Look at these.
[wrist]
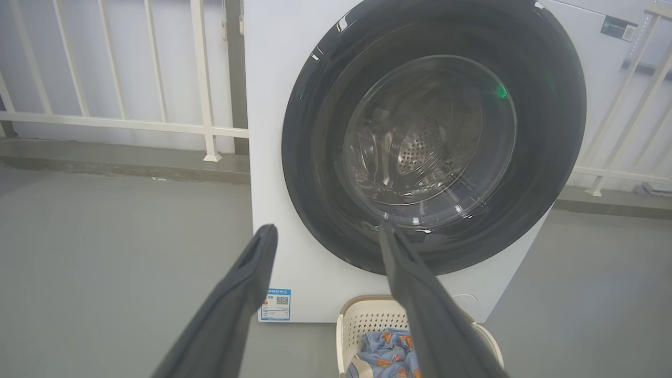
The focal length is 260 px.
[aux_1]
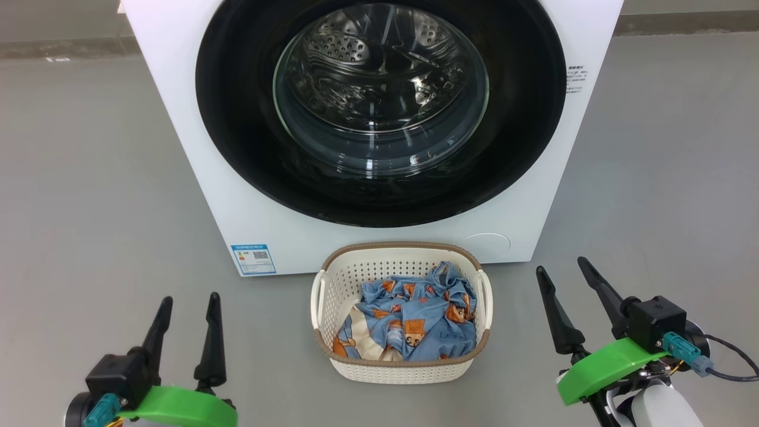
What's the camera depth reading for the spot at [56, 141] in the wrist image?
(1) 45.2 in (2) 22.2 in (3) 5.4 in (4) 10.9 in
1
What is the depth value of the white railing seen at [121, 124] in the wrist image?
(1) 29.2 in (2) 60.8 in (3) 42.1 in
3
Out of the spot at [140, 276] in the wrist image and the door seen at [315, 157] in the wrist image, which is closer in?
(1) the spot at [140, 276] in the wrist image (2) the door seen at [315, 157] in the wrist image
2
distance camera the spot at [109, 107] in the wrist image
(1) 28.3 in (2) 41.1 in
2
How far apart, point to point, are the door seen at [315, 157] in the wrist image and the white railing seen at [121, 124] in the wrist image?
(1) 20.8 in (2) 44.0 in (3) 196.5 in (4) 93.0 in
2
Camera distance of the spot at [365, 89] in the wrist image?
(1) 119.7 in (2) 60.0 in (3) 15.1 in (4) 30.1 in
3
